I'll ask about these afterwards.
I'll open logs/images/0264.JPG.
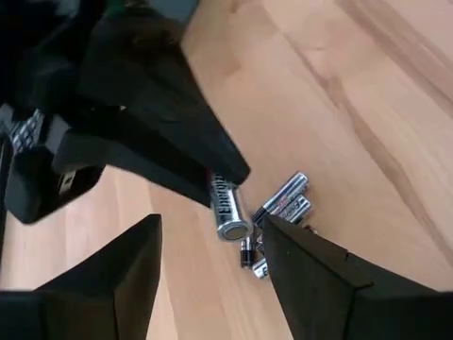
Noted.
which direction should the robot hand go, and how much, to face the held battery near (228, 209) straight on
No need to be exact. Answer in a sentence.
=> I'd say 4 mm to the right and 1 mm up.
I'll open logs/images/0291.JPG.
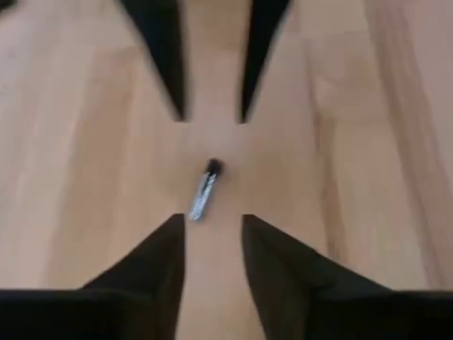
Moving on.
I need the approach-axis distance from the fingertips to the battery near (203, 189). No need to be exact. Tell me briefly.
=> Roughly 99 mm.
